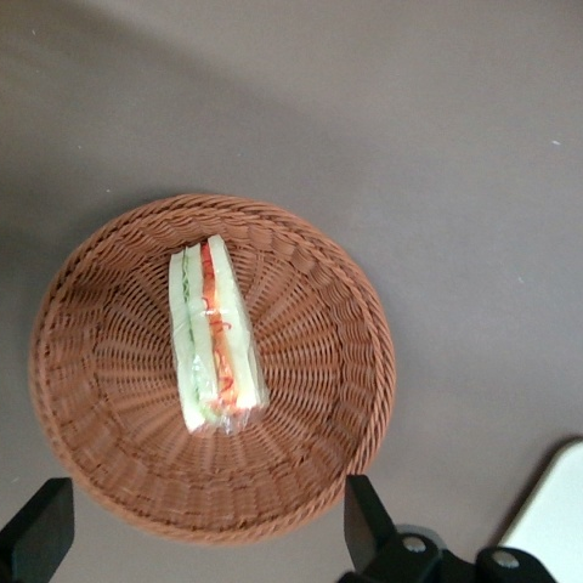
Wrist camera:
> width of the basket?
0.291 m
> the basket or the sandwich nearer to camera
the sandwich
